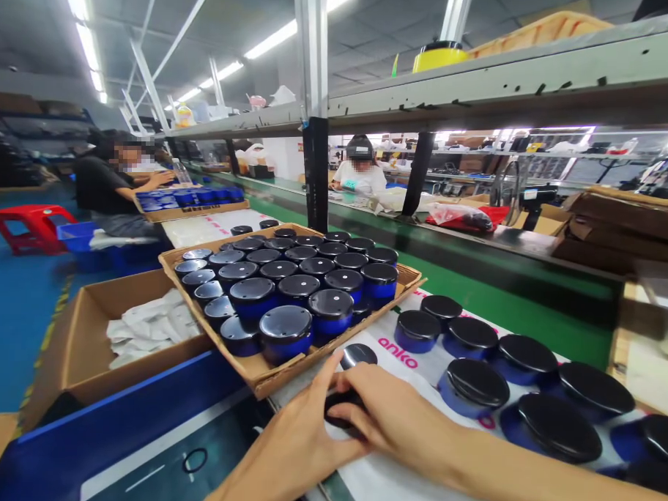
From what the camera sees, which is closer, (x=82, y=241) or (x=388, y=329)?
(x=388, y=329)

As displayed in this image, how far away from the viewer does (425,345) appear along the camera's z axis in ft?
1.030

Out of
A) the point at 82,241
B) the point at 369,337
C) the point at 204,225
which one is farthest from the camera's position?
the point at 82,241

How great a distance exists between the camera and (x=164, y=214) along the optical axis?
2.963 ft

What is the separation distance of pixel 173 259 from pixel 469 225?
90.7 centimetres

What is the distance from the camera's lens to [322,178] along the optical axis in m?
0.544

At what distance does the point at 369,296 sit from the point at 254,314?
0.551ft

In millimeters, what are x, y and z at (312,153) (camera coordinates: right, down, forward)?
(-47, -284, 501)

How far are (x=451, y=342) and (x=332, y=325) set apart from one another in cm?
17.0

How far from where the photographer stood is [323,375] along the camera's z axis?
0.228 m

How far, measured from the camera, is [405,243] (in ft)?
3.091

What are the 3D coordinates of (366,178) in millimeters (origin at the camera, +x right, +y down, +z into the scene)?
(225, -654, 1543)

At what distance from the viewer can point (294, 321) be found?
10.25 inches

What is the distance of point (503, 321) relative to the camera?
39.0cm

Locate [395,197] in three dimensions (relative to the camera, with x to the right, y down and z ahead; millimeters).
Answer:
(277, -318, 1013)

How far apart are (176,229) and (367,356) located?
2.788 feet

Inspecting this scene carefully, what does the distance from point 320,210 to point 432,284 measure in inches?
14.21

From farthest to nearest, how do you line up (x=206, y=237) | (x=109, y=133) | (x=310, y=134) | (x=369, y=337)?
(x=109, y=133) → (x=206, y=237) → (x=310, y=134) → (x=369, y=337)

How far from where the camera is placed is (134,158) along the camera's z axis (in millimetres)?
1357

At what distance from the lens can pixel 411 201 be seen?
85.3 centimetres

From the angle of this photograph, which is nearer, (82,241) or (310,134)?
(310,134)

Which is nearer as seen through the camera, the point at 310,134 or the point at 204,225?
the point at 310,134

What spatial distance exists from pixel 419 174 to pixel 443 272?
0.493 meters
